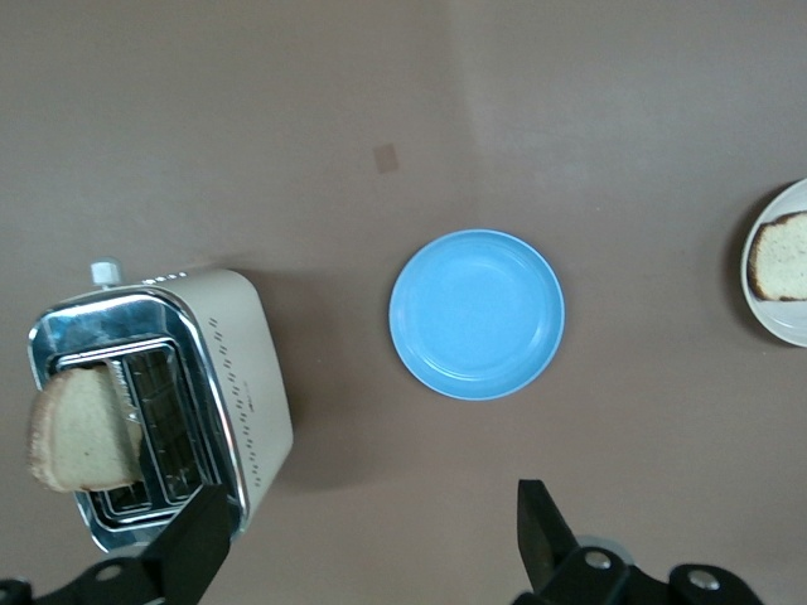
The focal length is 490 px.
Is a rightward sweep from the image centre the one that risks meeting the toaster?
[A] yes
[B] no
B
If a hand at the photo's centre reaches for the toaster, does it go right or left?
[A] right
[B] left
B
